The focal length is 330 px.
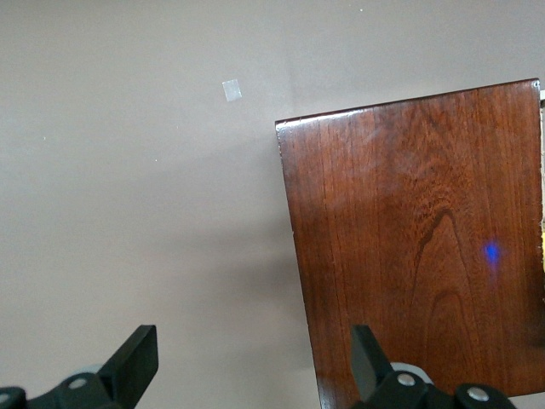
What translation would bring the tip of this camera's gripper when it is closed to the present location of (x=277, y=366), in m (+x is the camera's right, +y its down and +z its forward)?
(0.014, 0.219, 0.419)

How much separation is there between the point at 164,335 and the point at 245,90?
434 mm

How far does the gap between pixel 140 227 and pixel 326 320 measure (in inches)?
13.72

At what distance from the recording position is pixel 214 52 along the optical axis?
1.625 ft

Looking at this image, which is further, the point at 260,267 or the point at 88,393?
the point at 260,267

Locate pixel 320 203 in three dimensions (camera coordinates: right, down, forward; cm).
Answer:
(4.5, -0.5, 33.0)

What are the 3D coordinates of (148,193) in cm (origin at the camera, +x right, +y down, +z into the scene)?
(-20.5, -2.3, 53.3)

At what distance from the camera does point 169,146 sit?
1.706 feet

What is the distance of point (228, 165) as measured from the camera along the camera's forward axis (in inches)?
20.64

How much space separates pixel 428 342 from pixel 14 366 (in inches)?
26.97

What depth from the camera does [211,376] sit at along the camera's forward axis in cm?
58.8

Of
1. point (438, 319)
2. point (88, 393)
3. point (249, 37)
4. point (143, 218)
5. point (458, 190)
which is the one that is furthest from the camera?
point (143, 218)

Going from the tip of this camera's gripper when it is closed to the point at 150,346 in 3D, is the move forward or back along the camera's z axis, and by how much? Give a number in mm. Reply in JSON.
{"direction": "back", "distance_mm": 19}

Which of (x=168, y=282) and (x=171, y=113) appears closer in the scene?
(x=171, y=113)

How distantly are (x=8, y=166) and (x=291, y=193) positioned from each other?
49.1cm

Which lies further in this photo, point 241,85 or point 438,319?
point 241,85

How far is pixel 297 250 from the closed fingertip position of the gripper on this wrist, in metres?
0.18

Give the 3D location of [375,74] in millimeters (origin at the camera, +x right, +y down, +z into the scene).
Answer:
(152, -203, 500)

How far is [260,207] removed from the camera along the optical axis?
535mm

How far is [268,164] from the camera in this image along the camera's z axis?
52.3 centimetres

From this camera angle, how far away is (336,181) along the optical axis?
32.5 centimetres

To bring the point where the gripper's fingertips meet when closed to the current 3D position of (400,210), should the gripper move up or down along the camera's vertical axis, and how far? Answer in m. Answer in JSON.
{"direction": "up", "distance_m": 0.060}

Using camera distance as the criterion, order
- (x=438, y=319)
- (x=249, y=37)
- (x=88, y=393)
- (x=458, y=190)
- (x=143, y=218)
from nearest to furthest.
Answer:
(x=88, y=393) < (x=458, y=190) < (x=438, y=319) < (x=249, y=37) < (x=143, y=218)

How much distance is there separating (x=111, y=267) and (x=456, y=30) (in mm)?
662

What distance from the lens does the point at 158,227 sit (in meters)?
0.54

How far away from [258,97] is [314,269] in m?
0.29

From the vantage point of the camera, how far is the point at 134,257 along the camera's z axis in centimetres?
55.1
